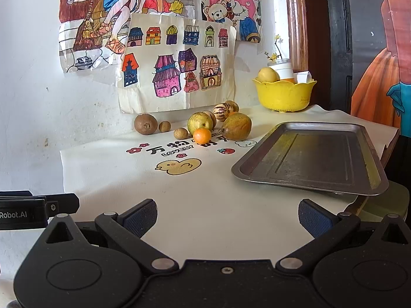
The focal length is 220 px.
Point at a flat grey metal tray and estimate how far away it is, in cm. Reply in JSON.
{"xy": [311, 157], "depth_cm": 33.9}
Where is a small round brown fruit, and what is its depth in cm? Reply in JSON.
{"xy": [164, 126], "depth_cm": 50.4}
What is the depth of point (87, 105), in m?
0.43
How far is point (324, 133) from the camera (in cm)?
44.6
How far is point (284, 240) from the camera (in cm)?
17.9
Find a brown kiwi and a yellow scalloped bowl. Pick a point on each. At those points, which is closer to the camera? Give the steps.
Brown kiwi: pixel (145, 123), depth ≈ 47.0 cm
Yellow scalloped bowl: pixel (283, 94), depth ≈ 61.8 cm
Depths: 47.0 < 61.8
Closer to the camera: brown kiwi
